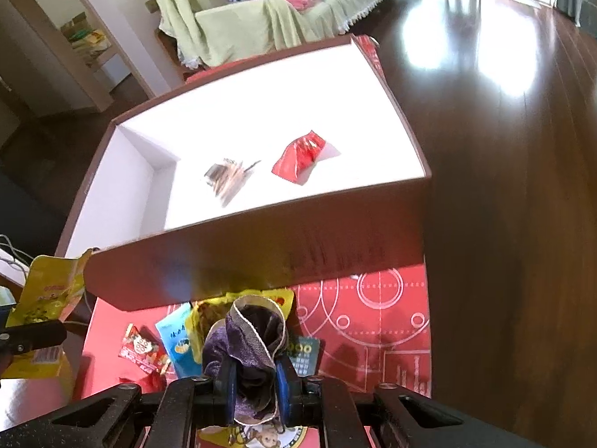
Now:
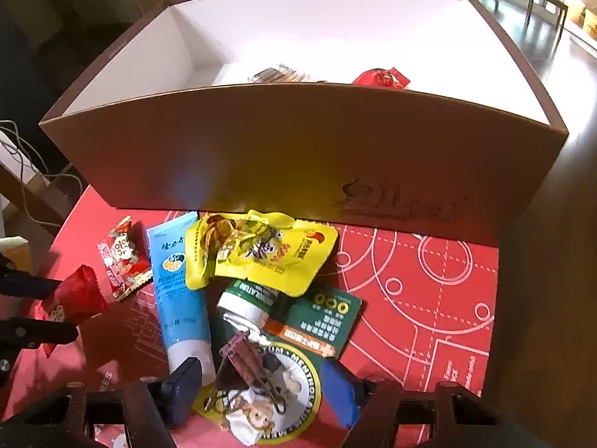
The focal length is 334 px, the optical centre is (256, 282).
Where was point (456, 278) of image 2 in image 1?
[391, 300]
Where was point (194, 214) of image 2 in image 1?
[187, 305]
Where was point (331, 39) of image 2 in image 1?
[256, 117]
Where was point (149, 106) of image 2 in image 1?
[132, 248]
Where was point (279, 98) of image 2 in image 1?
[216, 227]
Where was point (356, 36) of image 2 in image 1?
[275, 109]
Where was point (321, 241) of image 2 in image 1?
[282, 303]
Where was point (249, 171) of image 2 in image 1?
[215, 270]
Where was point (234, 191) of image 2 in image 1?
[211, 281]
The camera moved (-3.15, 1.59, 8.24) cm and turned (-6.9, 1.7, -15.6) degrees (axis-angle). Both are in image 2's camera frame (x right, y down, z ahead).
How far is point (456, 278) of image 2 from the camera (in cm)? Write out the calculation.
In image 1: (391, 300)
Lens distortion: too large to triangulate
Depth ~ 20.1 cm
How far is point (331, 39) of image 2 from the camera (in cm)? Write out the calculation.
In image 1: (256, 117)
Lens distortion: too large to triangulate
Depth ~ 29.9 cm
